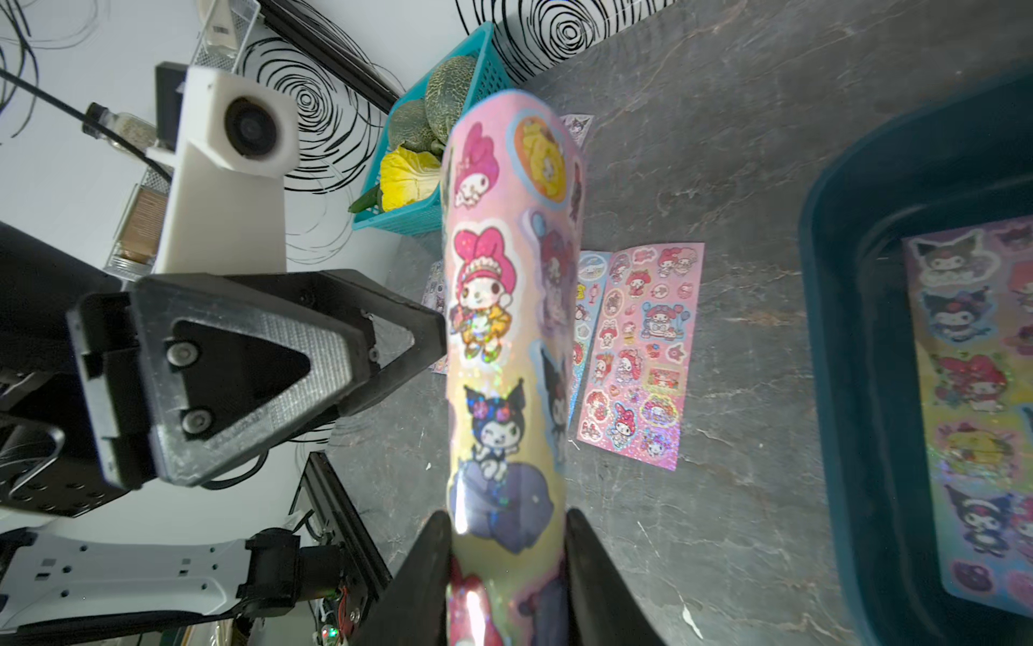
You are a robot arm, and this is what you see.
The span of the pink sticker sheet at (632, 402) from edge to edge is 8.5 cm.
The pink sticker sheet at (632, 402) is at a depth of 29.5 cm.
